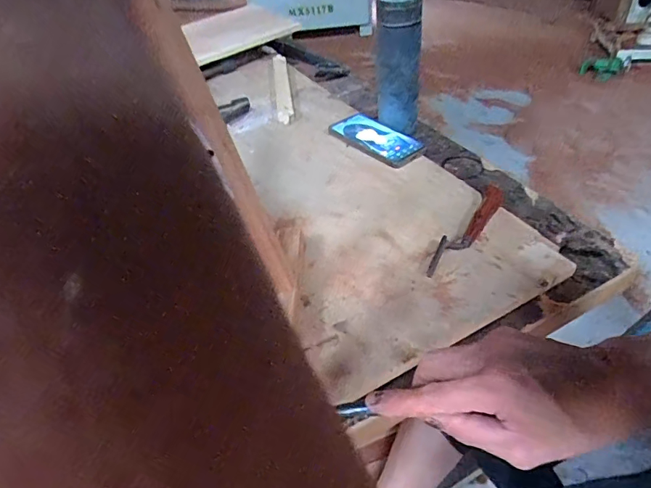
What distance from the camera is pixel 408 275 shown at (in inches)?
19.92

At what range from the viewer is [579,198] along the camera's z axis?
1.67 meters

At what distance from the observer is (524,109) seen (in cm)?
214.7

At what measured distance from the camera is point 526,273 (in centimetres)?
49.2

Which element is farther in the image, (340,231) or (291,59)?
(291,59)

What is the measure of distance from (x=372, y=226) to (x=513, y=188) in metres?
0.23

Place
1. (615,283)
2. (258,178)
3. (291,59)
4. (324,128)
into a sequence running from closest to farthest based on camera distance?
(615,283)
(258,178)
(324,128)
(291,59)

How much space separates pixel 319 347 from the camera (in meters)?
0.44

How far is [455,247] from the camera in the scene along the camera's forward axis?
0.53 m

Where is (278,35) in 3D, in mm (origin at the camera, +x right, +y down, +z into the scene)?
(-104, -467, 1016)

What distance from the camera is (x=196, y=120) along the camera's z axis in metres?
0.34

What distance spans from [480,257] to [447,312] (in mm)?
95

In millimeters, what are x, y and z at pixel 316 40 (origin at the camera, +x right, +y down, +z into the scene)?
(-53, -1204, 2681)

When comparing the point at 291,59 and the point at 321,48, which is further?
the point at 321,48

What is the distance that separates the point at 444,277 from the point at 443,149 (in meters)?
0.30

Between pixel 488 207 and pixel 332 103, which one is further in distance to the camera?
pixel 332 103

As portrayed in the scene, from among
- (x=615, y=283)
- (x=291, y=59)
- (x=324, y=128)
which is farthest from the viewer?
(x=291, y=59)

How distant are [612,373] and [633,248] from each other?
57.69 inches

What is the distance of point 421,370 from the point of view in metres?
0.32

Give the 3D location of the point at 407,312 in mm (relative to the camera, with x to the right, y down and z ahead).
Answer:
(88, 73, 466)

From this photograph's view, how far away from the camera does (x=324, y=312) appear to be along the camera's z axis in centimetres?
47.6

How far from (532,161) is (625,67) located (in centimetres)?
96.9

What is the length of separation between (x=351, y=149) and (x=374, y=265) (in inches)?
10.62
